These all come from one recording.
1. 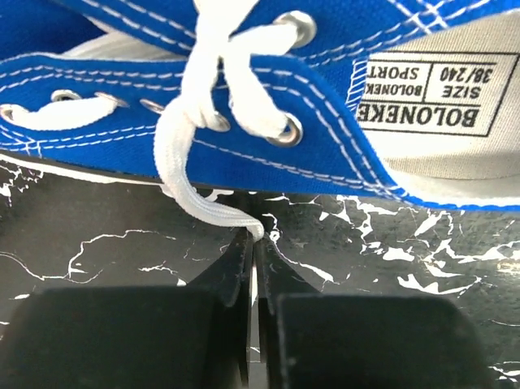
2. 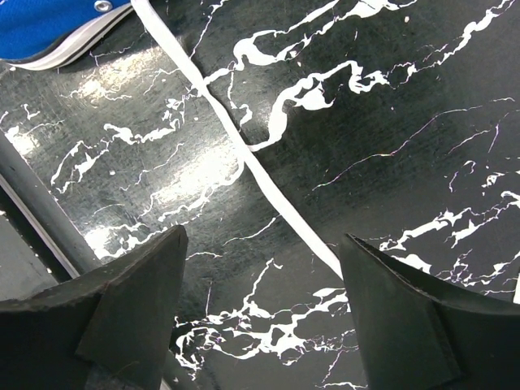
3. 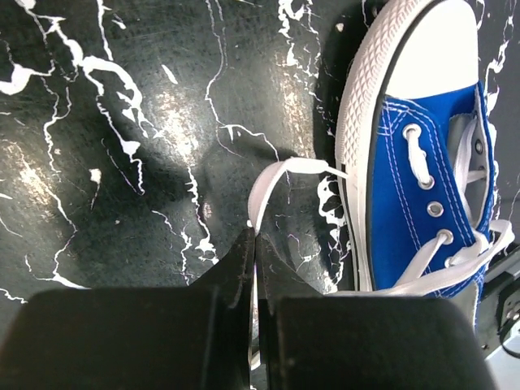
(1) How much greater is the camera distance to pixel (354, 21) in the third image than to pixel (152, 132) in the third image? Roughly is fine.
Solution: ~0.03 m.
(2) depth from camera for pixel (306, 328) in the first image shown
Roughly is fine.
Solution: ~0.03 m.
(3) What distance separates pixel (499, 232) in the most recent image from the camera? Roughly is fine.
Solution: ~0.19 m.
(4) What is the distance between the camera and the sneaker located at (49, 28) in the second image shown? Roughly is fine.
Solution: ~0.16 m.
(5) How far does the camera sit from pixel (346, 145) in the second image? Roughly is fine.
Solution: ~0.21 m.
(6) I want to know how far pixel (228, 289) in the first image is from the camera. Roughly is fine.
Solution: ~0.08 m.
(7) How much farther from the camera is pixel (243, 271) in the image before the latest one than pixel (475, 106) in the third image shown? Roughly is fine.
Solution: 0.06 m.
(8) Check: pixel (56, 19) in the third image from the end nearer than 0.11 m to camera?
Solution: Yes.
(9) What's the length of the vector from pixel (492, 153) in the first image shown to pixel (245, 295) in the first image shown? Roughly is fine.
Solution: ~0.10 m.
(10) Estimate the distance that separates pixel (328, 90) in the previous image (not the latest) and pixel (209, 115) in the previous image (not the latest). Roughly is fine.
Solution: ~0.08 m.
